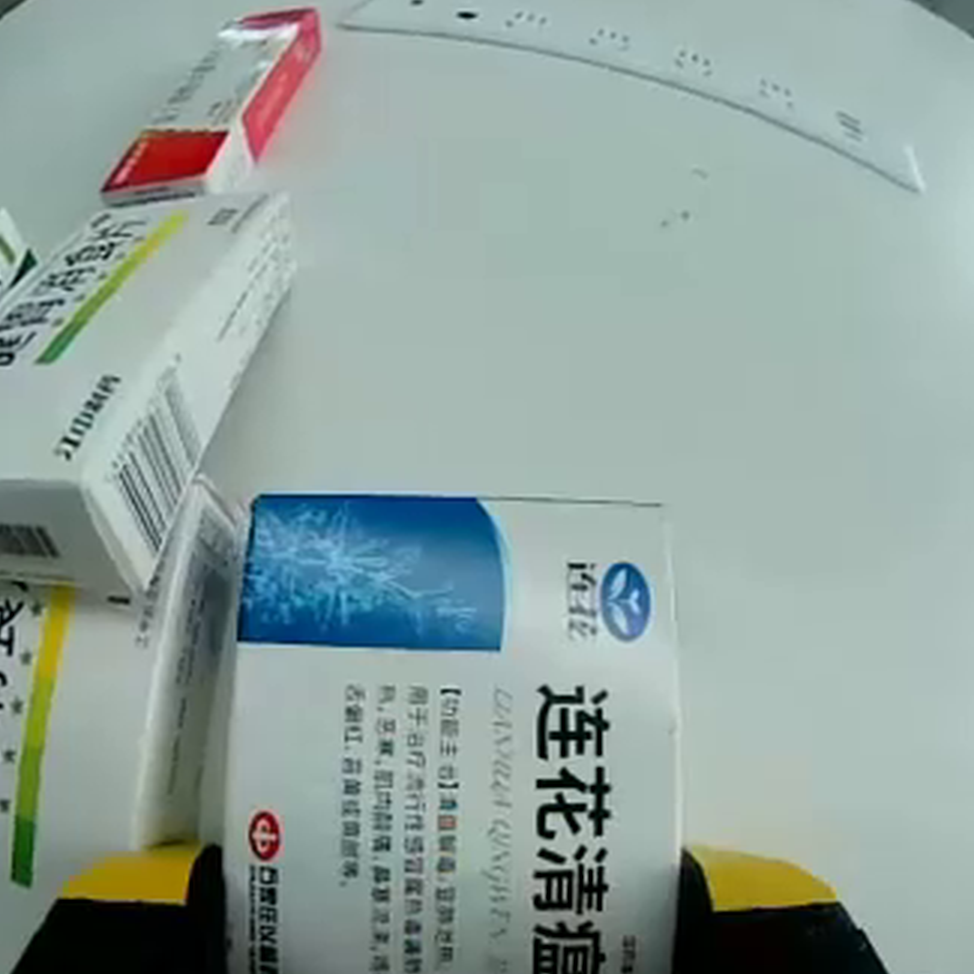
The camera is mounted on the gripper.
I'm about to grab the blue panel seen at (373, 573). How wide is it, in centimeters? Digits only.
2.6
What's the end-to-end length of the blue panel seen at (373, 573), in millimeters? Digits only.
43
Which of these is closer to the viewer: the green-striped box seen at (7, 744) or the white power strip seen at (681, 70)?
green-striped box
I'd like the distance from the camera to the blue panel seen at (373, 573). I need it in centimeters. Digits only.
10.5
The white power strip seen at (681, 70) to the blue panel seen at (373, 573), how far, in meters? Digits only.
0.287
